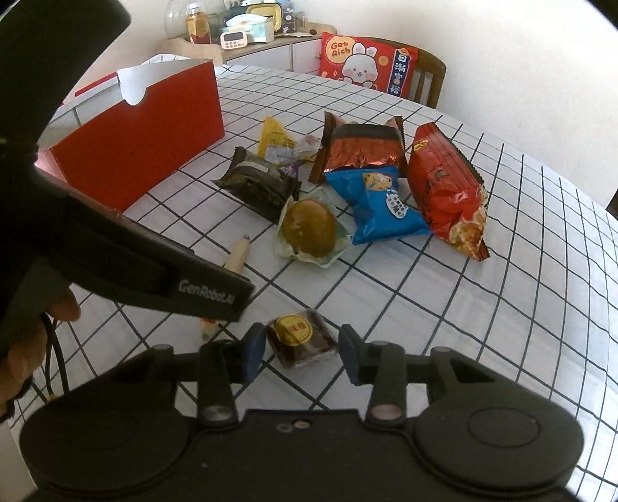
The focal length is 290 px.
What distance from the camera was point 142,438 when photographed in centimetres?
4.3

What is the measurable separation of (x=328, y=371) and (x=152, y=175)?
260 mm

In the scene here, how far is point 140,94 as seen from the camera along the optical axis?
0.359 meters

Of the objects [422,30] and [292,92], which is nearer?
[292,92]

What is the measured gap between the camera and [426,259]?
0.691 feet

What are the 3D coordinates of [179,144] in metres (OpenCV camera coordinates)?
(-0.138, -0.132, 0.280)

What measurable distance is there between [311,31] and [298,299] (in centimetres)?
109.6

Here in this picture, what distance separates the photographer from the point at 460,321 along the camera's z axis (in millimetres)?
176

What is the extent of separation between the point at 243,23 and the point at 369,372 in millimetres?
985

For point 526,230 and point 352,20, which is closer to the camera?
point 526,230

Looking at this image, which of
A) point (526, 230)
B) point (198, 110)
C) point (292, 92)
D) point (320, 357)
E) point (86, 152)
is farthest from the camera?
point (292, 92)

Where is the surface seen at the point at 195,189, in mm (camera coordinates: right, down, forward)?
(-108, -74, 268)

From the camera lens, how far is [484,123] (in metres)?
0.799

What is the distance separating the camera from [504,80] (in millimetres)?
639

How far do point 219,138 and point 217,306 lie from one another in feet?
0.967

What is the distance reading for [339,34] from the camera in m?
0.872

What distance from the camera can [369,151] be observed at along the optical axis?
0.796 ft
